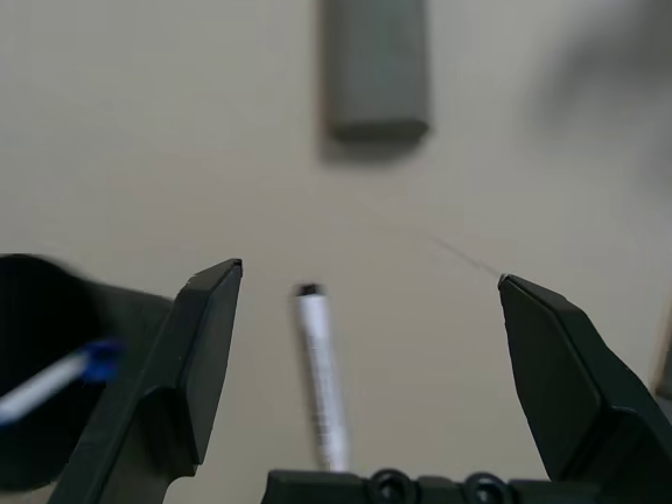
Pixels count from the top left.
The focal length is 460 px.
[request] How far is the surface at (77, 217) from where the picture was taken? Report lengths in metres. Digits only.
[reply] 0.289
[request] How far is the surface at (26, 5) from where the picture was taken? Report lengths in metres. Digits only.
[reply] 0.317
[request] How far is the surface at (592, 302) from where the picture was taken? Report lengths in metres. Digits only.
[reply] 0.282
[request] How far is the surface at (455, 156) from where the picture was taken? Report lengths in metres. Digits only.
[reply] 0.299
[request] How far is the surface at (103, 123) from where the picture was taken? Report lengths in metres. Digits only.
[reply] 0.301
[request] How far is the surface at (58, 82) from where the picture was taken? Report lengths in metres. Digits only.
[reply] 0.307
